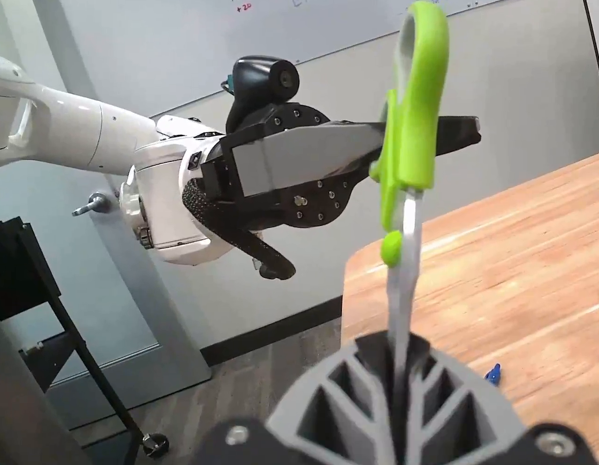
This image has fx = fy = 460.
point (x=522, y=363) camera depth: 0.43 m
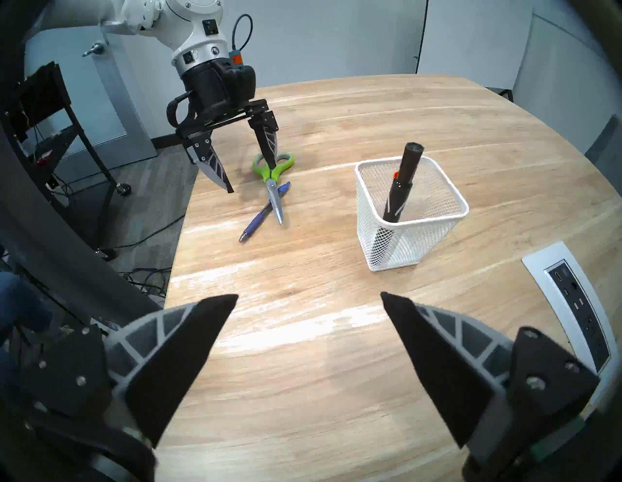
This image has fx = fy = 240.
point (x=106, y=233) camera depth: 1.33 m
